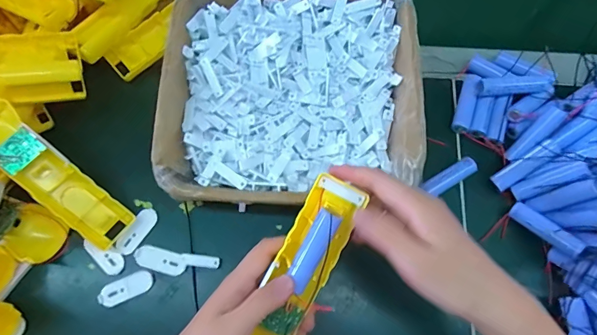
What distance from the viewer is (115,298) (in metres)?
0.36

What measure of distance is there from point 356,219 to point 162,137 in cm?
18.0

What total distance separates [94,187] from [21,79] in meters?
0.11

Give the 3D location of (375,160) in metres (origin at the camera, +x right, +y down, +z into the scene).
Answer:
(0.071, -0.006, 0.356)

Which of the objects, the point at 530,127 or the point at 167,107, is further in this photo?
the point at 530,127

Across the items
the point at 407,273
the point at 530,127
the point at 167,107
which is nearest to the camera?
the point at 407,273

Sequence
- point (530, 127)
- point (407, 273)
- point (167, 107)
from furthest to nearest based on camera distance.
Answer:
point (530, 127)
point (167, 107)
point (407, 273)

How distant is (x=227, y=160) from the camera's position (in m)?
0.35

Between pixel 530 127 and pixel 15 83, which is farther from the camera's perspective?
pixel 530 127

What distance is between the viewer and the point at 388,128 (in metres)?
0.37

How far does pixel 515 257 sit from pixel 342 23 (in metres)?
0.28

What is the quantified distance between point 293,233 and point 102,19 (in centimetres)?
31.8

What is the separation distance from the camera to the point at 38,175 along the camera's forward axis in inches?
14.01

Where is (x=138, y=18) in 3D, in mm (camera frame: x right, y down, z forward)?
(-177, -165, 429)

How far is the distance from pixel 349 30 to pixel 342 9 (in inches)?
0.86

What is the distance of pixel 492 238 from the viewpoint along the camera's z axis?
1.245ft

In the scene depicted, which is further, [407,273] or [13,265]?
[13,265]

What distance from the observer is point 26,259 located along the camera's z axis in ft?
1.15

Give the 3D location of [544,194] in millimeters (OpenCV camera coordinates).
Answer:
(234, 26, 370)

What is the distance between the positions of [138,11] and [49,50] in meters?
0.10

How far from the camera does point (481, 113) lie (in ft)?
1.33

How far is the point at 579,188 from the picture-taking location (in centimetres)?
35.0

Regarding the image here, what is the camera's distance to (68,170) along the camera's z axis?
35.5 centimetres
